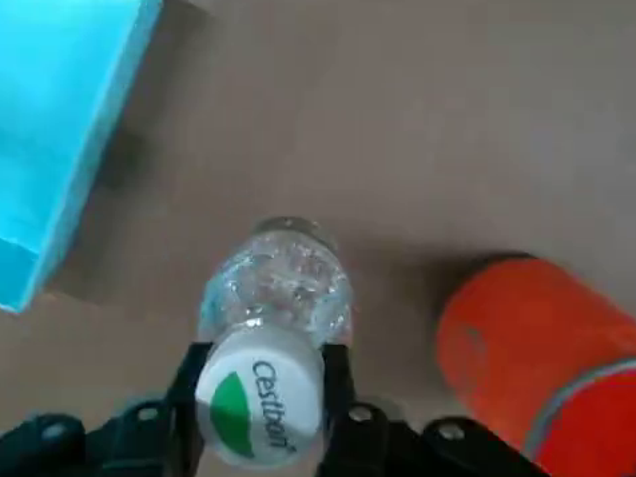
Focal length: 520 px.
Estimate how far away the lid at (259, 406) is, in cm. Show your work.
Real size ≈ 3.4 cm
Opposite edges: (259, 326), (259, 468)
Size in the image = 468 - 326 = 142 px
Distance = focal length * real size / size in the image = 520 * 3.4 / 142 = 12.5 cm
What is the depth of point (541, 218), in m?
0.568
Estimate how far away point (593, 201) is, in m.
0.566
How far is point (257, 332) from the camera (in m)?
0.128
